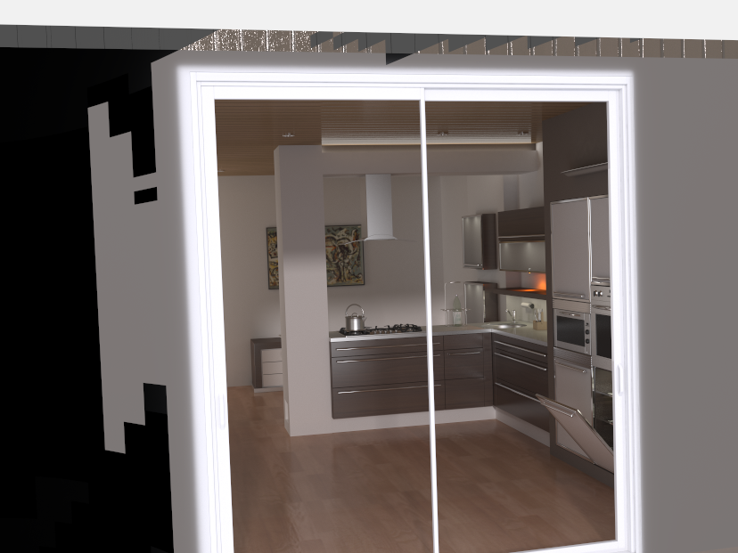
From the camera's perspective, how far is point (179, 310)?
371 cm

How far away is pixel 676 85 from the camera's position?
4.28m

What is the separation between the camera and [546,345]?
21.5ft

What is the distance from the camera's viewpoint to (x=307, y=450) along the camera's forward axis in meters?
6.83

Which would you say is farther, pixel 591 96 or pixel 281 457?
pixel 281 457

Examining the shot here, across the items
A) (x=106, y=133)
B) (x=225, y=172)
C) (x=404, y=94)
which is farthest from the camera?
(x=225, y=172)

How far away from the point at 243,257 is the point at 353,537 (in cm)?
585

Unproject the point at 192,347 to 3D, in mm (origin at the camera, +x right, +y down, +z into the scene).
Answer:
(-836, 338, 3728)

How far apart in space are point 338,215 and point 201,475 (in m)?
6.86

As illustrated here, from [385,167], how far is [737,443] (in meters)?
4.07

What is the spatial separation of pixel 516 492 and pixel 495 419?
7.41ft

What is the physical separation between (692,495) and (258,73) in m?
3.23

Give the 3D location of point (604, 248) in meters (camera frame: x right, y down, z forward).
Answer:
(1.64, -0.20, 5.54)

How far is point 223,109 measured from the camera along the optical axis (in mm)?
5260

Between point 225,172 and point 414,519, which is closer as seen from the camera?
point 414,519

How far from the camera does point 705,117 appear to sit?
4.33 meters

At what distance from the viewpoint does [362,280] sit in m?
10.5

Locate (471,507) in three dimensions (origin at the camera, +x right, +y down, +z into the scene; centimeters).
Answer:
(67, 153, 524)

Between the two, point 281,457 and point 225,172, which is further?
point 225,172

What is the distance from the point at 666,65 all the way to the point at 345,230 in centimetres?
642

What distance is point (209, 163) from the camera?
3.75 metres

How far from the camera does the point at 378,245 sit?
10.5 meters

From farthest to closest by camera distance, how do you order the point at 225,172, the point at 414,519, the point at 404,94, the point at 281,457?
the point at 225,172
the point at 281,457
the point at 414,519
the point at 404,94
